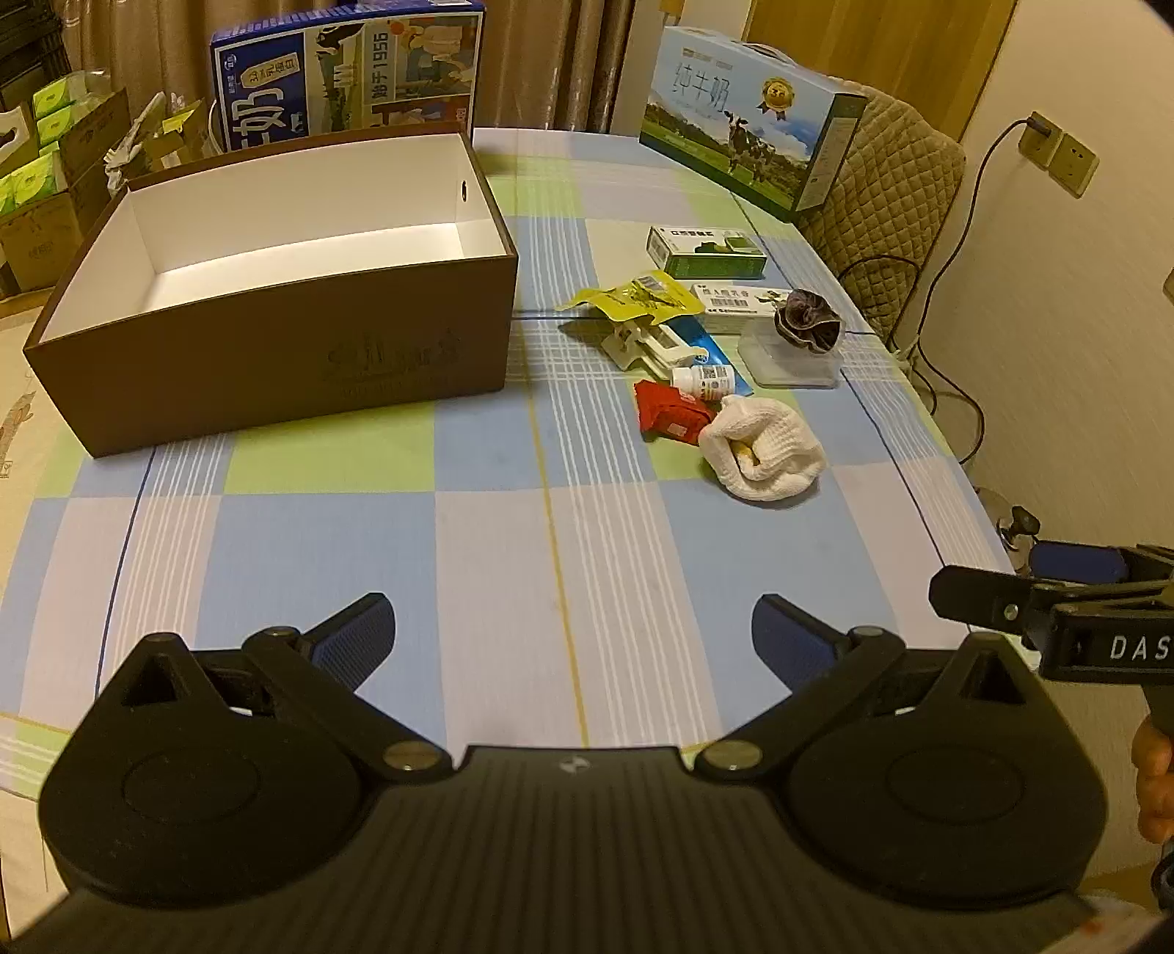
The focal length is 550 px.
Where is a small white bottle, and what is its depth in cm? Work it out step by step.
Pixel: (706, 382)
Edges: (671, 382), (735, 382)
Span in pixels = 735 - 671 = 64 px
Physical span ≈ 4.9 cm
Distance = focal length · physical span / span in pixels = 550 · 4.9 / 64 = 42.1 cm
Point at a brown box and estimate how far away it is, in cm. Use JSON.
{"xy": [189, 326], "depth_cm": 25.9}
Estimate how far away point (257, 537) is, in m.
0.299
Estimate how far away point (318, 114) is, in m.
0.431
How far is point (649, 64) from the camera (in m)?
1.111
